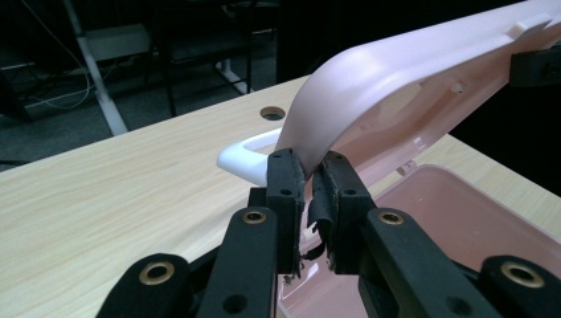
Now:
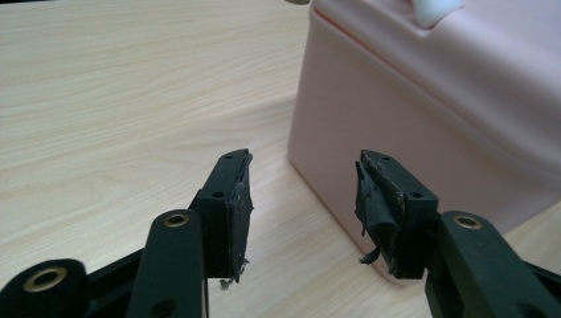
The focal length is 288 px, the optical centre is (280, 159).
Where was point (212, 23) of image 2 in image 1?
[195, 162]
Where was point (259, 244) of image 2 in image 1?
out of view
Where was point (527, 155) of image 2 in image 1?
out of view
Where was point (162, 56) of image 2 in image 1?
[150, 218]
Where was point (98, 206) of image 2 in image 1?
out of view
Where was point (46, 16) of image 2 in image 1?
[42, 182]
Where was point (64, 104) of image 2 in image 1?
[61, 303]
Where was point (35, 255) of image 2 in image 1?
out of view
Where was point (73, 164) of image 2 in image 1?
out of view
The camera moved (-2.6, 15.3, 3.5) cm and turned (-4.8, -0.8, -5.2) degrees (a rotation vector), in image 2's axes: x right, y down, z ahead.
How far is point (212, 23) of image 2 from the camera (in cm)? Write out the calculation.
Match in image 1: (195, 162)
Lens distortion: small
With the camera's turn undone = (195, 162) rotated by (4.8, 0.8, 5.2) degrees = (200, 130)
Disparity in y = 130 - 23 = 107 px
Pixels from centre = 130 - 159 = -29 px
Depth = (focal length * move down - pixels from centre * move ahead) / disparity = (288 * 15.3 - (-29) * 3.5) / 107 = (4406.4 - (-101.5)) / 107 = 4507.9 / 107 = 42.1 cm
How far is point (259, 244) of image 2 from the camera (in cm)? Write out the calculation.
Match in image 1: out of view, so can't triangulate
Depth ≈ 20.1 cm
